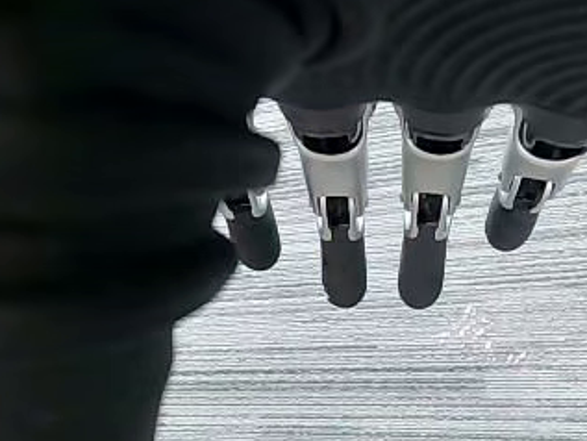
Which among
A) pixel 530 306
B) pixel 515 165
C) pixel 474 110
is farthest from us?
pixel 530 306

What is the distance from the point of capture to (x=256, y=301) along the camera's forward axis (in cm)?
73.3

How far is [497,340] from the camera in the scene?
1.862 ft

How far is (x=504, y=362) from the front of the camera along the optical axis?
1.824 ft

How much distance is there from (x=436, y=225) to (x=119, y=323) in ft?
0.36

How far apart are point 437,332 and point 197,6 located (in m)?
0.59

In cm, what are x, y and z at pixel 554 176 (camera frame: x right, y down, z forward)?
(6.3, -1.1, 13.2)

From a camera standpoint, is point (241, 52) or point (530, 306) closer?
point (241, 52)

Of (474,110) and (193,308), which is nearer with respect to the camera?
(193,308)

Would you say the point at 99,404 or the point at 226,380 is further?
the point at 226,380

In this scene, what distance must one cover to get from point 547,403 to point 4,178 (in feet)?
1.91

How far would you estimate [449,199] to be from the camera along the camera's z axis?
0.456 feet

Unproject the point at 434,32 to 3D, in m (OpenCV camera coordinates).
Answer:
(0.016, -0.021, 0.065)

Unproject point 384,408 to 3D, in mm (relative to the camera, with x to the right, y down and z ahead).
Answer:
(100, 211, 603)

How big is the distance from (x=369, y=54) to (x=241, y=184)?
0.02 meters

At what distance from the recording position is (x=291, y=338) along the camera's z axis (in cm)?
69.0

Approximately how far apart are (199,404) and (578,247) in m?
0.50

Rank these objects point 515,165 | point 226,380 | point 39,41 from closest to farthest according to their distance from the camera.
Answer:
point 39,41 < point 515,165 < point 226,380

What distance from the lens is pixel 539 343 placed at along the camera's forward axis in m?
0.55

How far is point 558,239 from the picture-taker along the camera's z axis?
57.3 cm

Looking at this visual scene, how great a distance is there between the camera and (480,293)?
0.59 meters

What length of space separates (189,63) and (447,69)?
0.03m

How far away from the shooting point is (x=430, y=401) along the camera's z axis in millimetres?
580
